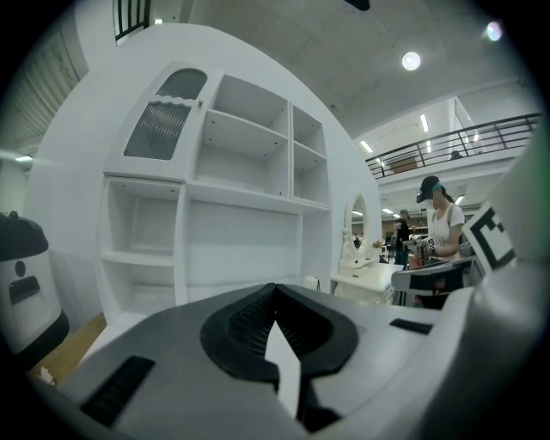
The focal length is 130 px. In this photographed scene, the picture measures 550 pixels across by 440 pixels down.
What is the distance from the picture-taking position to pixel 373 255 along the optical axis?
1481 millimetres

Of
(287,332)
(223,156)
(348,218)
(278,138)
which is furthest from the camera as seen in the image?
(348,218)

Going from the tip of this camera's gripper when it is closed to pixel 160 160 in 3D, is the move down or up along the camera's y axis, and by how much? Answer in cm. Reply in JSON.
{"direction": "up", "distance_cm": 24.1}

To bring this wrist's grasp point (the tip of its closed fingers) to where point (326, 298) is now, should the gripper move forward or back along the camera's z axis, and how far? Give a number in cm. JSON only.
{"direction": "back", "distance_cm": 3.1}

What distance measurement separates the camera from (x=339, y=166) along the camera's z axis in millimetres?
1277

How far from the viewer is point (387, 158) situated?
3374mm

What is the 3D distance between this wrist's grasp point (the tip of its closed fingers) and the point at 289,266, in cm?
78.8

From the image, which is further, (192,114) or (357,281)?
(357,281)

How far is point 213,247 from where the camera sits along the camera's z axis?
2.038 feet

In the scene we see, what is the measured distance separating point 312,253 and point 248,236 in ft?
1.374

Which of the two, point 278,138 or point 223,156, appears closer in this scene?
point 278,138

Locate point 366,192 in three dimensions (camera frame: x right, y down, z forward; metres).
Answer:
(1.337, -0.402, 1.643)

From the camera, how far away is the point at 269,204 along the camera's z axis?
62.5cm

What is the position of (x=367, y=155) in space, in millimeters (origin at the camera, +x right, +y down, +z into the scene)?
(3860, -2694, 4410)

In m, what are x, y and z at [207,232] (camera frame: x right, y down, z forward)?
(-0.339, 0.065, 0.612)

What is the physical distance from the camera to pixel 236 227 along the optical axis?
0.691 meters

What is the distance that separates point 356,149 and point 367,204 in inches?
33.45

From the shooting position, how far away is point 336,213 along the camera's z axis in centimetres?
116.5

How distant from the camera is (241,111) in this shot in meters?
0.705

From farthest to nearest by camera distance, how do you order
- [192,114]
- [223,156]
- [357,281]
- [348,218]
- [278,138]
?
[348,218] → [357,281] → [223,156] → [278,138] → [192,114]

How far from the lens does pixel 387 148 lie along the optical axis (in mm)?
3733

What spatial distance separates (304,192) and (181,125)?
0.792 metres

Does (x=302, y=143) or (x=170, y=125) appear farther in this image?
(x=302, y=143)

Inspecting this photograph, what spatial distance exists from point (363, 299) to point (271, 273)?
750mm

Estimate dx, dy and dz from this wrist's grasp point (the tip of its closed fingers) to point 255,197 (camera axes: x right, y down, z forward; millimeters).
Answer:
(-85, -144, 407)

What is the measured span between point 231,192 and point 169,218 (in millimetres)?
342

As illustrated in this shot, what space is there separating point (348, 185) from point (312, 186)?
0.792 metres
